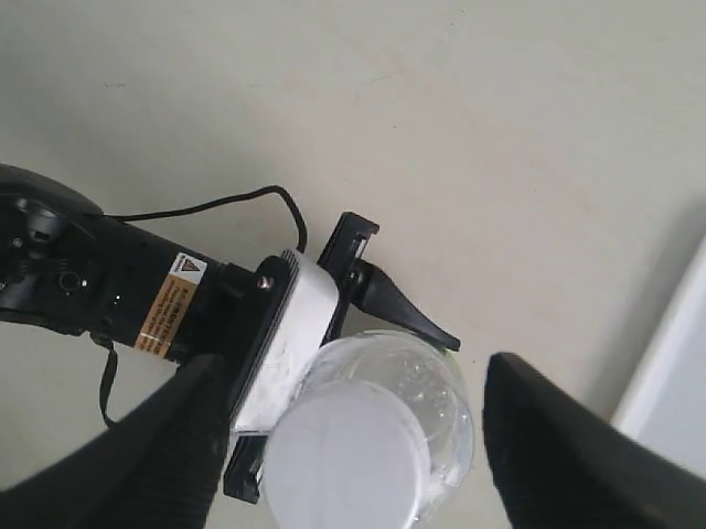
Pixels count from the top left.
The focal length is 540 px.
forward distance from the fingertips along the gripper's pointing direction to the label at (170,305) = 14 cm
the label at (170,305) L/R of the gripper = left
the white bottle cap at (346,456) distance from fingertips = 2 cm
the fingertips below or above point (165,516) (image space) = above
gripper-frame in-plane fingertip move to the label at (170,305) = left by 9 cm and down by 5 cm
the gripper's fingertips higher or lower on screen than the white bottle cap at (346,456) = higher
